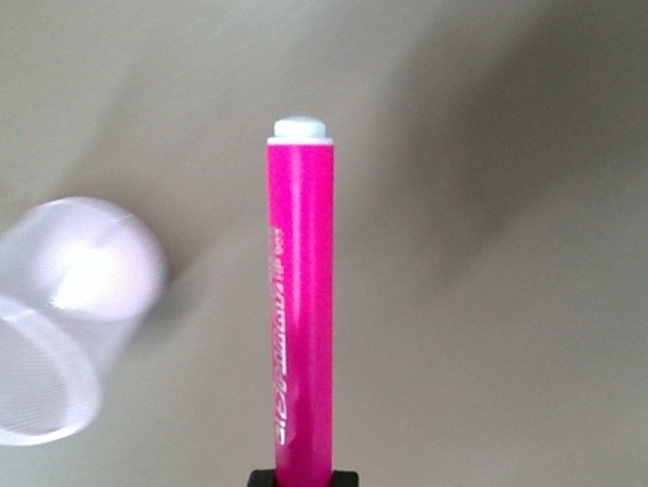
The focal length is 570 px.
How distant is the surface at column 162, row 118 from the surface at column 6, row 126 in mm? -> 82 mm
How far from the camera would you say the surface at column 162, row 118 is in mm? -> 275 mm
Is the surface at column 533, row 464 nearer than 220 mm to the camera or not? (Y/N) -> N
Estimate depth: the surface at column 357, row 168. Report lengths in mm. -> 276 mm
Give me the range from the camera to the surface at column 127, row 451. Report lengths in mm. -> 413 mm
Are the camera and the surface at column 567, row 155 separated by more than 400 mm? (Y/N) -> N
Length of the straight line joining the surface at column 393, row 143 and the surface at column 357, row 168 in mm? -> 21 mm
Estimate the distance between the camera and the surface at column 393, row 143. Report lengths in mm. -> 268 mm
